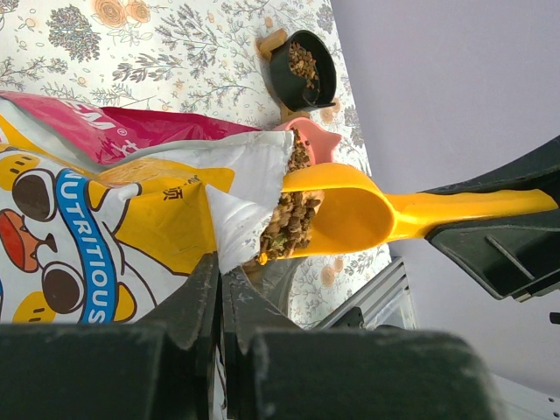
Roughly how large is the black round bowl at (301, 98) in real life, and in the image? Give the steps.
True span ≈ 12.4 cm
Edge pixels: (294, 32), (310, 109)
Span in pixels = √((310 - 294)² + (109 - 32)²) = 79 px
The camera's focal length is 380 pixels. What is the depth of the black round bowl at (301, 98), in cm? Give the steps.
Depth = focal length · true span / span in pixels = 380 · 12.4 / 79 = 59.6 cm
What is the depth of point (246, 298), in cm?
9.6
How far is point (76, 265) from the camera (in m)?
0.169
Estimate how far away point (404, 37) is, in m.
0.709
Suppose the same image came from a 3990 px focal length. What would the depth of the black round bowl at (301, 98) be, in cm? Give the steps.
Depth = focal length · true span / span in pixels = 3990 · 12.4 / 79 = 626.3 cm
